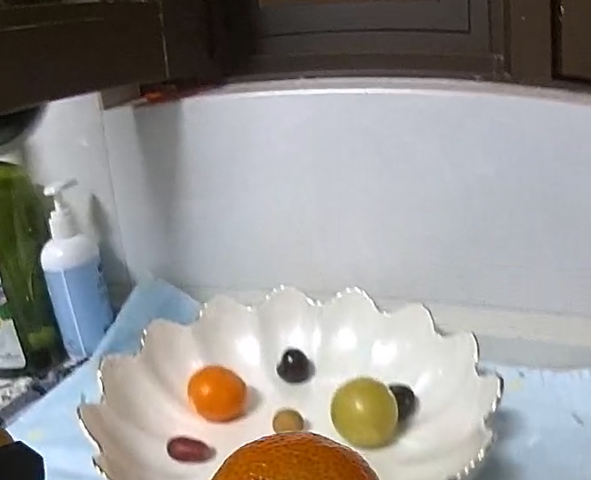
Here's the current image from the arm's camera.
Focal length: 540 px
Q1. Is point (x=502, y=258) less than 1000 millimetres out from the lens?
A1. yes

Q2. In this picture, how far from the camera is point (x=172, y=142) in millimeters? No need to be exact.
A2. 481 millimetres

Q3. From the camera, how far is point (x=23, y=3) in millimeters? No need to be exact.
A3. 410 millimetres

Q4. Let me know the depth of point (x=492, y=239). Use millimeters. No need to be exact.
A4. 430 millimetres

